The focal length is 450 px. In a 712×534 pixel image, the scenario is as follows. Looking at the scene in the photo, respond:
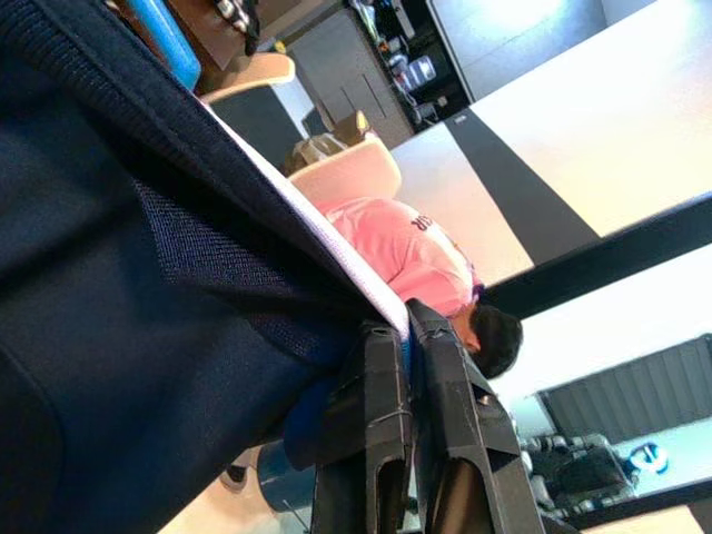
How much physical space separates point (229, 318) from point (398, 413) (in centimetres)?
5.9

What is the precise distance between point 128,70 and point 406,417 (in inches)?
2.80

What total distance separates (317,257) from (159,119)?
1.43 inches

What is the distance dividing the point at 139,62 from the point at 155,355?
7.1 cm

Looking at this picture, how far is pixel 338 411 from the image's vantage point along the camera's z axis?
74 millimetres

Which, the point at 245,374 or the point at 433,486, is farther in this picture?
the point at 245,374

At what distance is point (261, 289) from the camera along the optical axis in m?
0.096

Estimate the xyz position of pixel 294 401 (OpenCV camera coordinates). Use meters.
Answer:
(-0.016, 0.036, 0.114)

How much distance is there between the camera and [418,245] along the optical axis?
98.1cm

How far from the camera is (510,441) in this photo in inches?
2.64

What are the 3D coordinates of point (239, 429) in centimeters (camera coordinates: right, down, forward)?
(-3.0, 4.5, 11.7)

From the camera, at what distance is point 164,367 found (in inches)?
4.46

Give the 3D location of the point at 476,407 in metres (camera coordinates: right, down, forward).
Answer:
(0.020, 0.025, 0.074)

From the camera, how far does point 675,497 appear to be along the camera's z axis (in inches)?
27.75

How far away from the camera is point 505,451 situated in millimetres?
65

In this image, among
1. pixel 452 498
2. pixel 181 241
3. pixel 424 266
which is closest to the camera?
pixel 452 498

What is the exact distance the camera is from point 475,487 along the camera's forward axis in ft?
0.202

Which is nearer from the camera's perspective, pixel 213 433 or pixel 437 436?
pixel 437 436

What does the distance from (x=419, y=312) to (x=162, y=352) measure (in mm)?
67

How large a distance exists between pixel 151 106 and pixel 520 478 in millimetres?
81

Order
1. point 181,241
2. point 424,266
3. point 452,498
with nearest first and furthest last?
point 452,498 → point 181,241 → point 424,266

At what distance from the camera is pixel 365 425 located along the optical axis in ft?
0.222

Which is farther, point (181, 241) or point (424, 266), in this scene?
point (424, 266)
